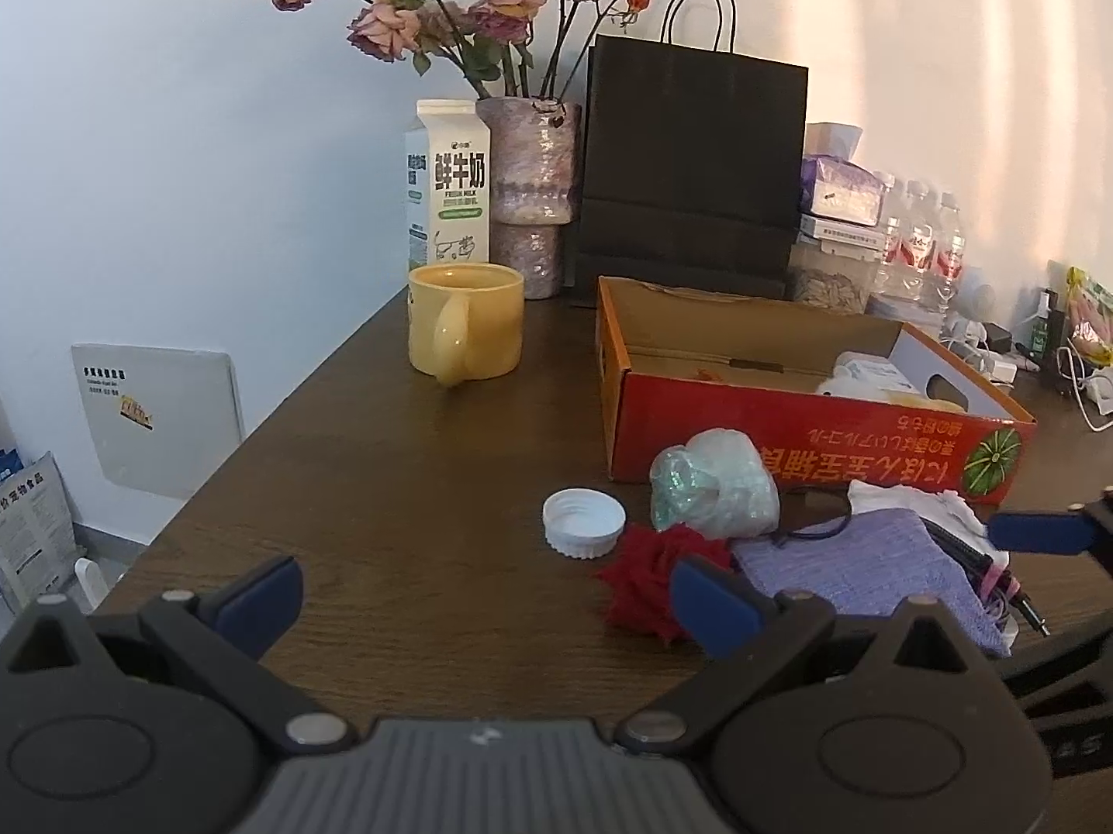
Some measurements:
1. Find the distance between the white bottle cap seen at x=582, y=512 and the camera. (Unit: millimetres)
It's roughly 289 mm from the lens.
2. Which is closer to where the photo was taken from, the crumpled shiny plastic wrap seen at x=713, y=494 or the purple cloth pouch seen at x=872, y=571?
That would be the purple cloth pouch.
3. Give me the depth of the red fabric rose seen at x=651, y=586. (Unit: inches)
8.9 in or so.
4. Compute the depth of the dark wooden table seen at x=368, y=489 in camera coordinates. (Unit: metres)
It's 0.330 m away.
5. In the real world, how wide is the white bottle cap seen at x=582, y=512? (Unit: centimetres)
4.1 cm or so.
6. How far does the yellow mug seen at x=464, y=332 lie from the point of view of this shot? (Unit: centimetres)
Close to 41.0 cm.
